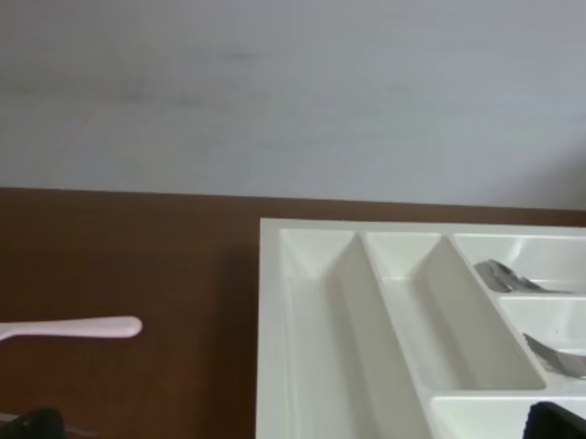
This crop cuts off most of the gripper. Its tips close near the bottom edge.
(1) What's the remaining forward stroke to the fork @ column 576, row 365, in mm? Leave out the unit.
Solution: 225
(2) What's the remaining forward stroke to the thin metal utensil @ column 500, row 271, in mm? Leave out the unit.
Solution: 333
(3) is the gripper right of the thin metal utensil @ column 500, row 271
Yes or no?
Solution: no
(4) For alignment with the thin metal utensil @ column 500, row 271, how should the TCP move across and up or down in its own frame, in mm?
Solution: 190 right, then 137 down
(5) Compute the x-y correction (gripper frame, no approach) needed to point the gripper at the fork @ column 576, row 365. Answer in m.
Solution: 0.214 right, then 0.163 down
